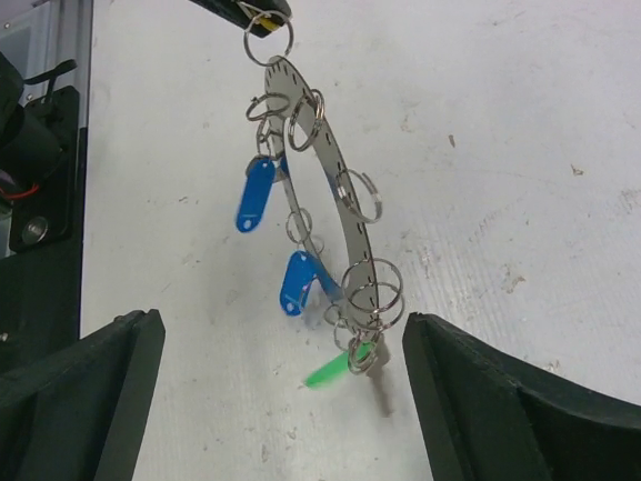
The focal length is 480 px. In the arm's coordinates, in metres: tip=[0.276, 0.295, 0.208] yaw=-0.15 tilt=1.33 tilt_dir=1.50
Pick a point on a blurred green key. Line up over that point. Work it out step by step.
Blurred green key: pixel (331, 370)
Spot straight below the gripper: (372, 415)
Offset right in the picture ≈ -0.026 m
Offset up in the picture ≈ 0.032 m
Picture right, in the arm's axes = (cos(yaw), sin(yaw)) = (cos(-0.15), sin(-0.15)) = (0.989, -0.149)
Picture up, in the arm's axes = (-sin(yaw), cos(yaw)) = (0.149, 0.989)
Move = offset right * picture right + offset up * picture up = -0.026 * (0.989, -0.149) + 0.032 * (0.149, 0.989) = (-0.021, 0.036) m
Target = tip + move = (0.276, 0.295) + (-0.021, 0.036) = (0.255, 0.331) m
Length of the move = sqrt((-0.021)^2 + 0.036^2) = 0.042 m
Lined up already (within 0.02 m)? 0.042 >= 0.02, so no
